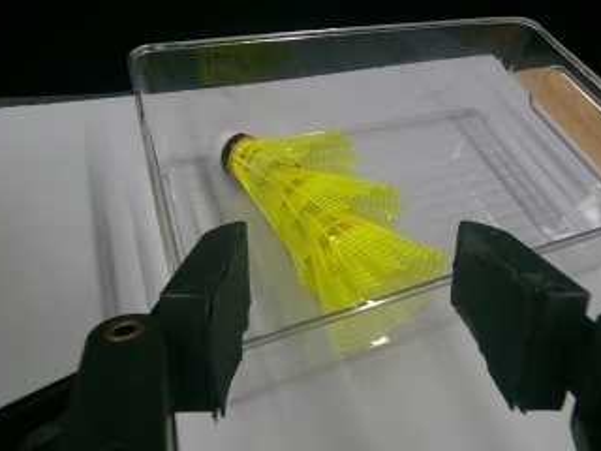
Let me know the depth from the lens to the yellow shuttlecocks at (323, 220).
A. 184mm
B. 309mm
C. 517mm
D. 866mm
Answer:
A
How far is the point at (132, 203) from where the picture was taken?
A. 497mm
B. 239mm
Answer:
B
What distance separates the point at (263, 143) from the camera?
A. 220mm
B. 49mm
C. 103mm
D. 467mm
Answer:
A
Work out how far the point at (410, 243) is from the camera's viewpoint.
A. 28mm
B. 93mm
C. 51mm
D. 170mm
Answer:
D
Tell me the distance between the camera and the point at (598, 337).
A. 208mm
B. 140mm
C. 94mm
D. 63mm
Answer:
D
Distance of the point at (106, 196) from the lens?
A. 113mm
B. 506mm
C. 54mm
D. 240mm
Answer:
D
